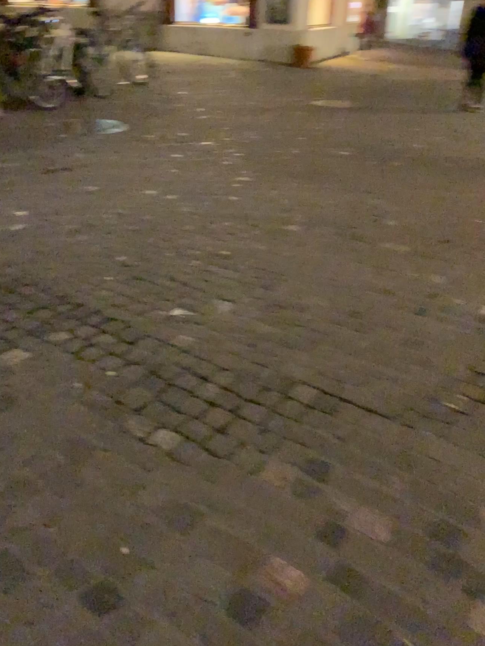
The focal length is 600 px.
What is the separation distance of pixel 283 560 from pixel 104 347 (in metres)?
1.16

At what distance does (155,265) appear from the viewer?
10.1 feet

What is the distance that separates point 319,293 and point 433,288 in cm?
60

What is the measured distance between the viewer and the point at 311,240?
11.6ft

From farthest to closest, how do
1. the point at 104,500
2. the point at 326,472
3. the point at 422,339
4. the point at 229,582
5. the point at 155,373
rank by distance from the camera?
the point at 422,339, the point at 155,373, the point at 326,472, the point at 104,500, the point at 229,582

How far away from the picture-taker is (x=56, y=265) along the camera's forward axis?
304 cm

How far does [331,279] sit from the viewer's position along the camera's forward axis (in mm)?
3037

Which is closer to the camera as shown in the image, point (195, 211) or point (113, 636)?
point (113, 636)

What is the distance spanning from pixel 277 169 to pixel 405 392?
121 inches

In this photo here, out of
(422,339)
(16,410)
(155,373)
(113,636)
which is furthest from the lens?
(422,339)

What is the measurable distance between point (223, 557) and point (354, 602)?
0.33 meters

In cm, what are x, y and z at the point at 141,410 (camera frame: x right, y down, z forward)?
(-34, 29, 201)

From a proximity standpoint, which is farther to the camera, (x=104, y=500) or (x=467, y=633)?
(x=104, y=500)

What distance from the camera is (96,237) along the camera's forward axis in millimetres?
3420

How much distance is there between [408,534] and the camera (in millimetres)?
1607

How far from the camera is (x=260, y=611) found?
1.38 meters

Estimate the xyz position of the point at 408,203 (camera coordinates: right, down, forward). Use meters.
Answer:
(1.17, -0.85, 4.27)

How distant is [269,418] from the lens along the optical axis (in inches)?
79.7

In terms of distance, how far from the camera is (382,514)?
5.45 feet

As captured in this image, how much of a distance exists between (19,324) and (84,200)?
1780mm

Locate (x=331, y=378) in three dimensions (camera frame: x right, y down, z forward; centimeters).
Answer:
(33, 21, 225)

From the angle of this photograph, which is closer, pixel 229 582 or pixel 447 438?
pixel 229 582

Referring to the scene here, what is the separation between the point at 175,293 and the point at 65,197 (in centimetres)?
173
